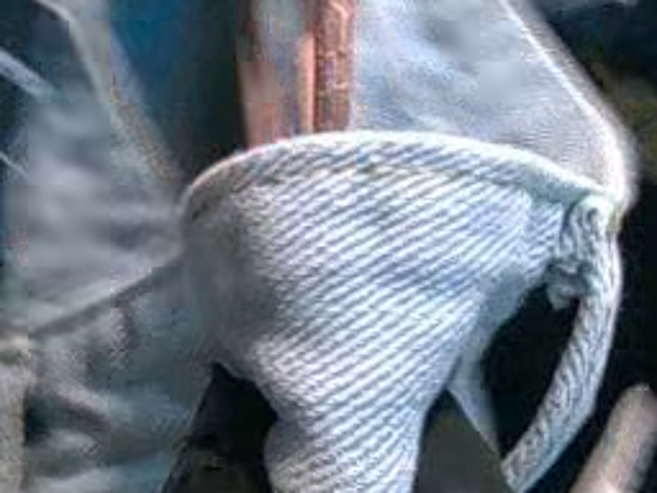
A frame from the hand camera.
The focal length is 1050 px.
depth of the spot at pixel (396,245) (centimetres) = 7.6
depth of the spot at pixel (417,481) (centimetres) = 7.4
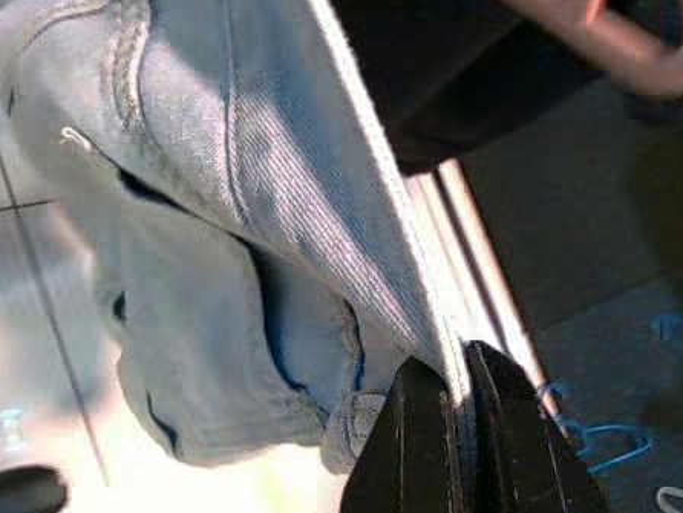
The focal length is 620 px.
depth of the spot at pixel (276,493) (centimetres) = 77.7
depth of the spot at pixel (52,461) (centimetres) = 69.4
